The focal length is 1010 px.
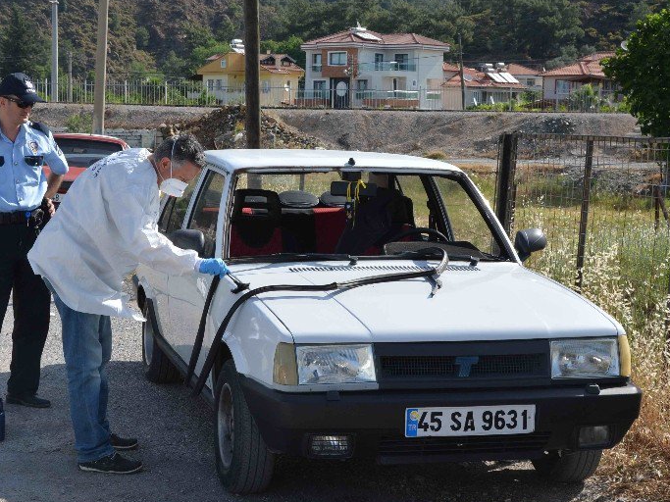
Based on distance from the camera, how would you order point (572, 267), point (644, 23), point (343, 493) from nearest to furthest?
point (343, 493), point (572, 267), point (644, 23)

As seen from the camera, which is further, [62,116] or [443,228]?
[62,116]

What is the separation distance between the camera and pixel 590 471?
16.6ft

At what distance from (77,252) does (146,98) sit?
62.1 meters

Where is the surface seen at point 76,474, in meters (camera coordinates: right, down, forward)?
(-1.31, 1.13, 5.10)

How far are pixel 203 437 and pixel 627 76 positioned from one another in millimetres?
21984

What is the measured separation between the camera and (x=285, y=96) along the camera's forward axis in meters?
74.3

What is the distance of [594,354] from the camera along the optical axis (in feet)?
15.1

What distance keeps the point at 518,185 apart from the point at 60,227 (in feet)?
17.7

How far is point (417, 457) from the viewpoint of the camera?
4397 millimetres

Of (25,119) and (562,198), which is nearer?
(25,119)

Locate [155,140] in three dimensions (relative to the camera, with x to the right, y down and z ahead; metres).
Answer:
(-7.28, -4.48, 40.79)

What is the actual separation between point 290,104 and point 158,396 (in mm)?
59878

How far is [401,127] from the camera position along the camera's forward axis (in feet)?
167

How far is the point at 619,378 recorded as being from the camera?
465 cm

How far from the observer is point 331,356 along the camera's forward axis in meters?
4.31

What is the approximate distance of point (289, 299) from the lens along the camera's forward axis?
473 cm

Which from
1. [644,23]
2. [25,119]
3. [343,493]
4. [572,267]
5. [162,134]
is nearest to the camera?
[343,493]

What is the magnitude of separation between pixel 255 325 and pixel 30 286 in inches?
88.6

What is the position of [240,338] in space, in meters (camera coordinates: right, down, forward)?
(-0.43, 0.40, 4.66)

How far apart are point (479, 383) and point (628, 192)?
4.26m

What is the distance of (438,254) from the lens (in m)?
5.65
